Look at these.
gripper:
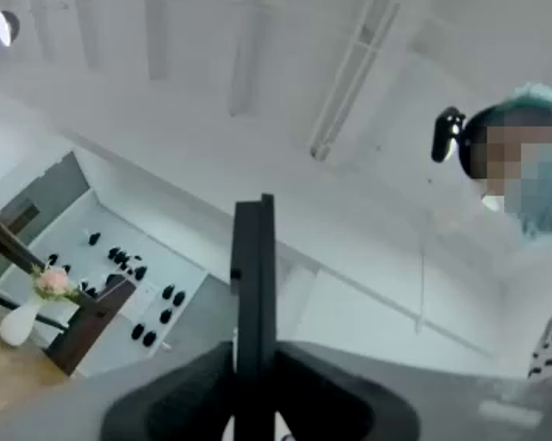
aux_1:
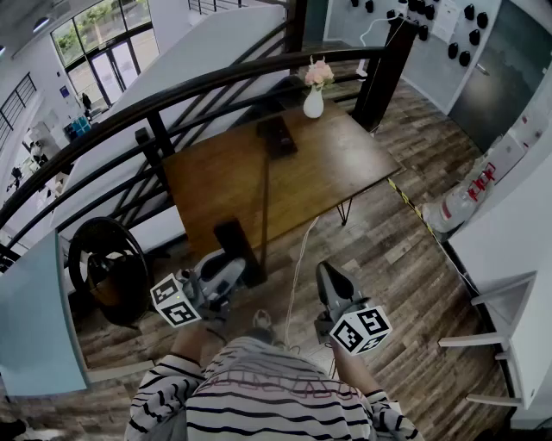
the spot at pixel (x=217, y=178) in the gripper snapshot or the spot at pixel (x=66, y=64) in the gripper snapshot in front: spot at pixel (x=217, y=178) in the gripper snapshot
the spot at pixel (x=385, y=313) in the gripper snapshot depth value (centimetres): 212
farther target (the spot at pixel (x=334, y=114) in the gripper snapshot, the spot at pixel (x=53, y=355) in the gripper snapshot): spot at pixel (x=334, y=114) in the gripper snapshot
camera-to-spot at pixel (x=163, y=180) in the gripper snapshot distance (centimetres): 226
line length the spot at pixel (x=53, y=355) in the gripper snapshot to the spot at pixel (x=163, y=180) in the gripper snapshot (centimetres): 186
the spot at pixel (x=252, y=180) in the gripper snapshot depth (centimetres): 258
